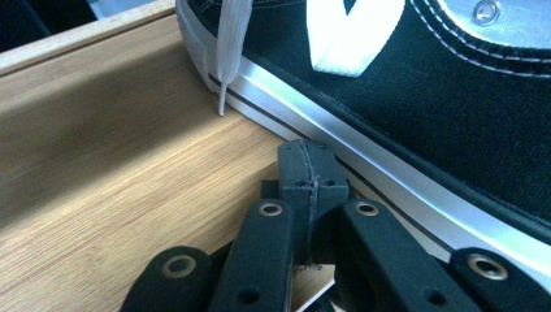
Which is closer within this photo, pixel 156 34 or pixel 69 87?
pixel 69 87

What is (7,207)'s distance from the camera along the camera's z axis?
0.380 feet

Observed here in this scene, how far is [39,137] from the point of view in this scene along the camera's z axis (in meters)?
0.140

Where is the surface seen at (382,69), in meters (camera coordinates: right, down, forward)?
(0.041, -0.033, 0.108)

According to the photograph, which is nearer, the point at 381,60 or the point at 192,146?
the point at 381,60

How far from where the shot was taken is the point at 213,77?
0.472 feet

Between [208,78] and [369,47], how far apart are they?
0.272ft

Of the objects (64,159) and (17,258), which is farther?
(64,159)

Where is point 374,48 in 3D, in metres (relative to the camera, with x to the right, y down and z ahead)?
(0.038, -0.041, 0.107)

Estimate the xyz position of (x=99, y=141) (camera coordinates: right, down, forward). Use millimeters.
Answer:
(-86, -7, 136)

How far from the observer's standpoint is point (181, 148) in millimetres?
130

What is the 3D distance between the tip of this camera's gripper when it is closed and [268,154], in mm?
21

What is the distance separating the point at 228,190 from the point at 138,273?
0.140 feet

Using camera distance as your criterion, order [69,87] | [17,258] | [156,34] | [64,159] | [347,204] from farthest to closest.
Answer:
[156,34], [69,87], [64,159], [17,258], [347,204]

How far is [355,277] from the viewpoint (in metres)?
0.068

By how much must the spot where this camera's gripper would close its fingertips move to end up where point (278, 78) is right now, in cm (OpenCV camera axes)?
(-0.8, -4.1, 0.9)

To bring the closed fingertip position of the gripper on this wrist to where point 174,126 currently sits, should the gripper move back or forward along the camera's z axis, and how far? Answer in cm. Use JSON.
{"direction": "forward", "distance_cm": 2.6}

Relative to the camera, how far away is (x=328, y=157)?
9.2 centimetres

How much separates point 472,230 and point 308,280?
5.4cm

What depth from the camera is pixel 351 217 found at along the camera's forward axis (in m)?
0.069

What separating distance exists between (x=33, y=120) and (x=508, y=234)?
0.211 metres

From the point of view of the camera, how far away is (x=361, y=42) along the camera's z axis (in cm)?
10.8

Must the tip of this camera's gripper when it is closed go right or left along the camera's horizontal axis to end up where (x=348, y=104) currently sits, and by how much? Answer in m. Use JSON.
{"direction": "right", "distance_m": 0.020}

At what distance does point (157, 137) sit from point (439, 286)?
126 millimetres

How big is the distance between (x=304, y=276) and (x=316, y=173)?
0.031 metres

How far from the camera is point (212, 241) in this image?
102 millimetres

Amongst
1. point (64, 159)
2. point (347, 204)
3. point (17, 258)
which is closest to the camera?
point (347, 204)
